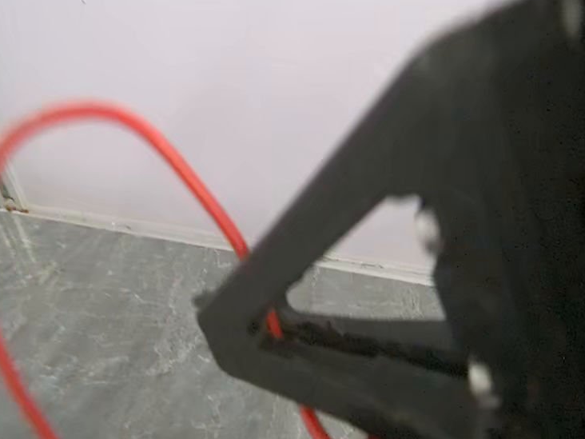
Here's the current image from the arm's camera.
Q1. From where the camera stands, is the point at [377, 115] or the point at [217, 57] closer?
A1. the point at [377, 115]

Q2. Give me the range from the camera to the point at [455, 197].
A2. 0.062 m

Q3. The point at [396, 340] is how far from the camera?
A3. 0.102 m

Q4. Range to the point at [172, 50]?
A4. 0.491 m

Q5. camera to the point at [118, 61] distance pls
A5. 0.517 m

Q6. Distance from the point at [294, 93] to the point at [217, 57]?
A6. 0.074 m

Q7. How far is the point at [294, 93] from where the picture was taken?
A7. 0.472 m

